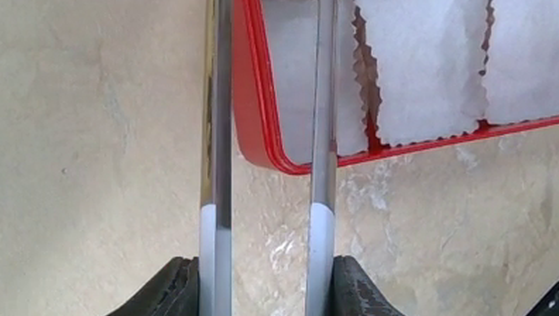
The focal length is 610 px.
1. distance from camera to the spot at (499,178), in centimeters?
33.1 centimeters
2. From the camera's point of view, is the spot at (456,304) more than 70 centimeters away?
no
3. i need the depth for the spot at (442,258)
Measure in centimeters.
32.4 centimeters
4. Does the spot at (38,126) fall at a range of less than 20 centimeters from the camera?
no
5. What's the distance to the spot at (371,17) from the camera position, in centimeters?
28.9 centimeters
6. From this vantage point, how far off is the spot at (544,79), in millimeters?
324 millimeters
